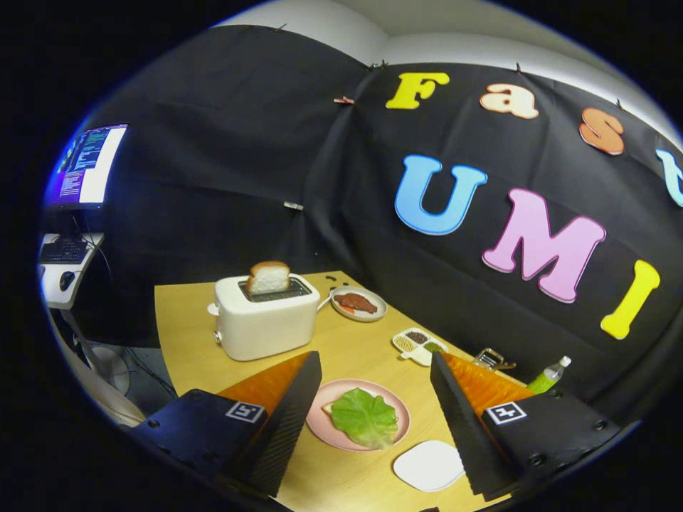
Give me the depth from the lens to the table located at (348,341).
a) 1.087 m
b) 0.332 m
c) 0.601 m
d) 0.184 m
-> c)
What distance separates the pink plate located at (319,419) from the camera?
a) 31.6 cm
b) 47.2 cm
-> a)
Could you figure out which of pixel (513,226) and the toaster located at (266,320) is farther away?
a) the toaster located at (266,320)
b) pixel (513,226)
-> b)
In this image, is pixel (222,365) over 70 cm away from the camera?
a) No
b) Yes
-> a)
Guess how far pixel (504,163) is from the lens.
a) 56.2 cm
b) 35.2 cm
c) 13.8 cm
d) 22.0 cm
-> a)
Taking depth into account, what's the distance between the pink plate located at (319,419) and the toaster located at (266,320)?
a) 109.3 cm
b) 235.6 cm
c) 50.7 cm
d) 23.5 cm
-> d)
